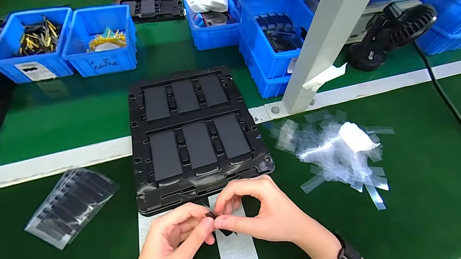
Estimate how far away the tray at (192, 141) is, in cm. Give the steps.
Edge pixels: (136, 203), (271, 157)
True span ≈ 28.0 cm
Span in pixels = sqrt((271 - 136)^2 + (203 - 157)^2) = 143 px
Focal length ≈ 190 px
Distance = focal length * true span / span in pixels = 190 * 28.0 / 143 = 37.2 cm
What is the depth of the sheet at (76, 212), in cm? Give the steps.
Edge pixels: (99, 173), (47, 243)
True span ≈ 13.9 cm
Span in pixels = sqrt((99 - 47)^2 + (243 - 173)^2) = 87 px
Distance = focal length * true span / span in pixels = 190 * 13.9 / 87 = 30.4 cm
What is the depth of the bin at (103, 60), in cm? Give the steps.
Edge pixels: (62, 51), (136, 51)
True span ≈ 19.2 cm
Span in pixels = 136 - 62 = 74 px
Distance = focal length * true span / span in pixels = 190 * 19.2 / 74 = 49.3 cm
